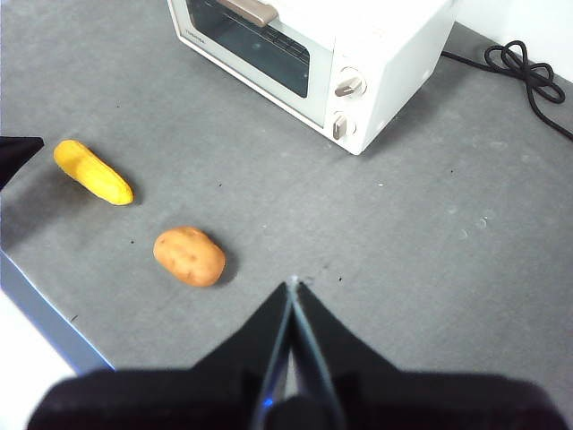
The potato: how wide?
5.8 centimeters
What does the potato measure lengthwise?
8.7 centimeters
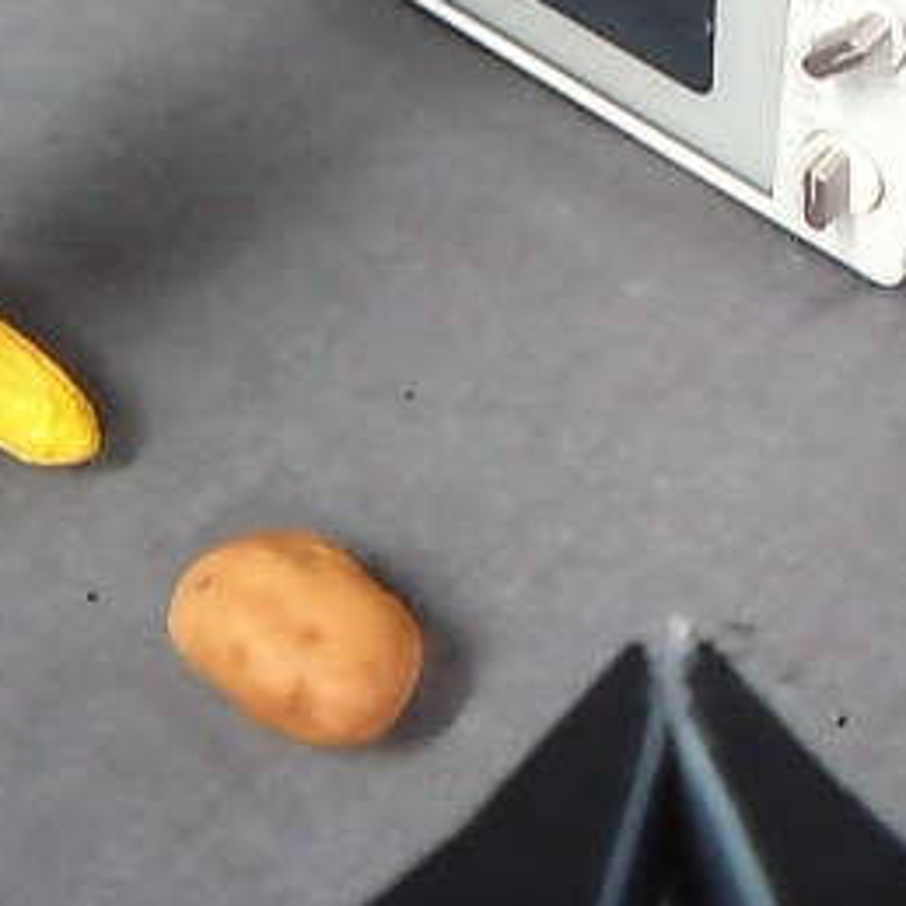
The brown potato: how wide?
6.0 centimeters
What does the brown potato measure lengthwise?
8.9 centimeters
